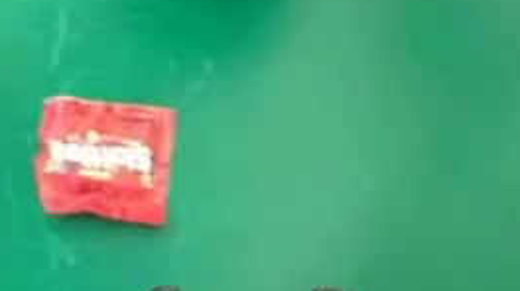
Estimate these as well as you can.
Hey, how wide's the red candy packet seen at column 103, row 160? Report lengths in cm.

~7.6 cm

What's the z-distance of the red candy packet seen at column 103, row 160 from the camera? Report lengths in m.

~0.375 m

